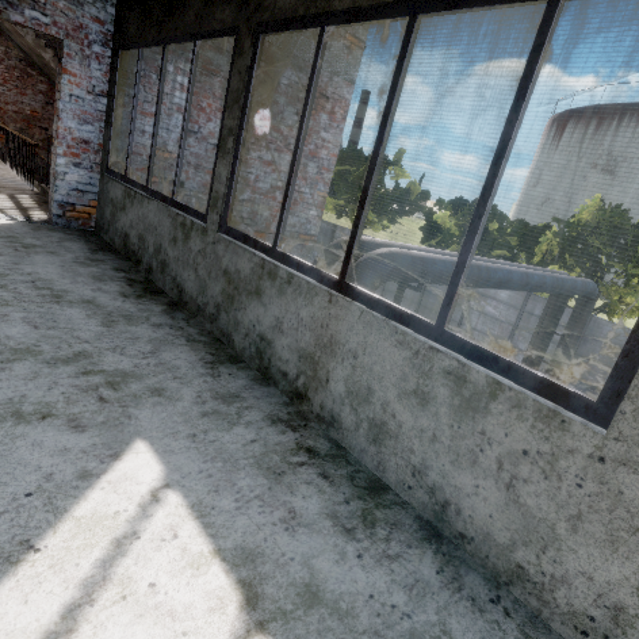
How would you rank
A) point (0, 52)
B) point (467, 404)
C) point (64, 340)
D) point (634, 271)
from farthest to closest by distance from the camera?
point (634, 271) → point (0, 52) → point (64, 340) → point (467, 404)

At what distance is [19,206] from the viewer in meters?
6.35

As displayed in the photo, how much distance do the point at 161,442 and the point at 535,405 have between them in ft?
5.68

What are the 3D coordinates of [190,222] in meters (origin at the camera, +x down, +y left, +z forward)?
(-0.88, 1.17, 3.95)

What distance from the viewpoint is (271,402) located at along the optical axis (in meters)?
2.80

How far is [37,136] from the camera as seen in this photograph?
13634 mm

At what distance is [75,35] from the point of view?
17.1 ft

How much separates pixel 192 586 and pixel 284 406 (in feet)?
4.53

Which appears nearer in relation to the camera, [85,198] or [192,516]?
[192,516]

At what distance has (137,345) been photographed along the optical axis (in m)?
3.10

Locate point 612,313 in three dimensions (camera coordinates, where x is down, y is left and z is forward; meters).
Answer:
(-0.29, -14.02, 20.57)

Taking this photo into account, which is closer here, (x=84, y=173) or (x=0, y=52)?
(x=84, y=173)

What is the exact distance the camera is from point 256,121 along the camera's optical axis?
7044mm

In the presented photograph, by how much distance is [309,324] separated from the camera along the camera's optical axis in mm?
2743

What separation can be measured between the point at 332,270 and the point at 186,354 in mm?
4681

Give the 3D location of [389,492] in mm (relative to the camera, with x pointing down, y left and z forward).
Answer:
(894, -362, 2232)

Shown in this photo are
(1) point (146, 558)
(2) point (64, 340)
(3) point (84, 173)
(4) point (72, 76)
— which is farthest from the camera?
(3) point (84, 173)

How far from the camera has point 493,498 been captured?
186 cm

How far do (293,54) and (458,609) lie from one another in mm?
7647

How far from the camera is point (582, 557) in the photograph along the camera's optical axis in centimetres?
160

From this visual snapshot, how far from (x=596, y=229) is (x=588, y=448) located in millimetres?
23223

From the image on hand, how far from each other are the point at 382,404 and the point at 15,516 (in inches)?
64.4

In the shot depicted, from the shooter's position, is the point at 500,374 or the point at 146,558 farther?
the point at 500,374
